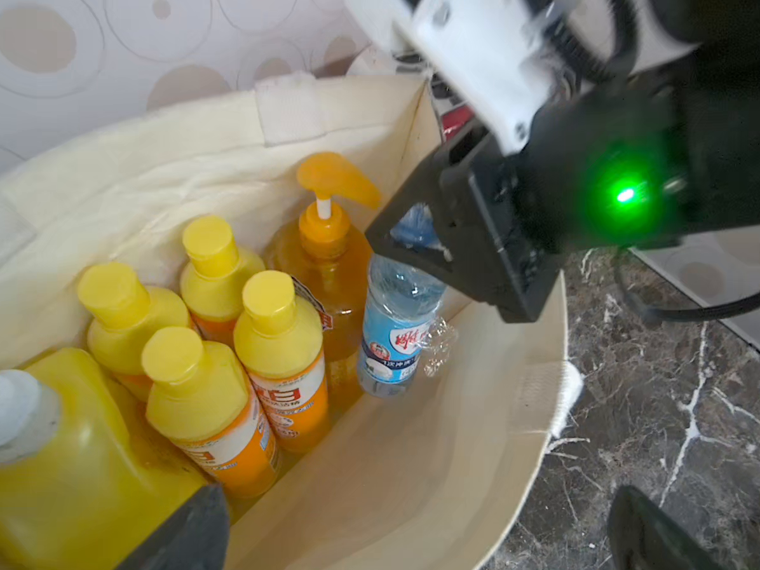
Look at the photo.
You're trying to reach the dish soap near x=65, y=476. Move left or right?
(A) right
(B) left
B
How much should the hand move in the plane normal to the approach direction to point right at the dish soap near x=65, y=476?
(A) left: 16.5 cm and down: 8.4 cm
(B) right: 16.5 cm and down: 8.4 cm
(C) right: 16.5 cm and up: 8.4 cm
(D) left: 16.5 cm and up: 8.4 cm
A
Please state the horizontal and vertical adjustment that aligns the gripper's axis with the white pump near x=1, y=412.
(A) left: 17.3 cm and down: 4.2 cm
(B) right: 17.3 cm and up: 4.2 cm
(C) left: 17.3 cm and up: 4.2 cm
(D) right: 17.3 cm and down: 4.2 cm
A
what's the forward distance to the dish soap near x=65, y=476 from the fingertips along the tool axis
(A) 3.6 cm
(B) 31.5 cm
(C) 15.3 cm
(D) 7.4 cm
D
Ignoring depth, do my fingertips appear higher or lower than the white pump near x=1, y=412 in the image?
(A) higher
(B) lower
B
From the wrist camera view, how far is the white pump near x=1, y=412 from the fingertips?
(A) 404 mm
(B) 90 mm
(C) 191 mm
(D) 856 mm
C
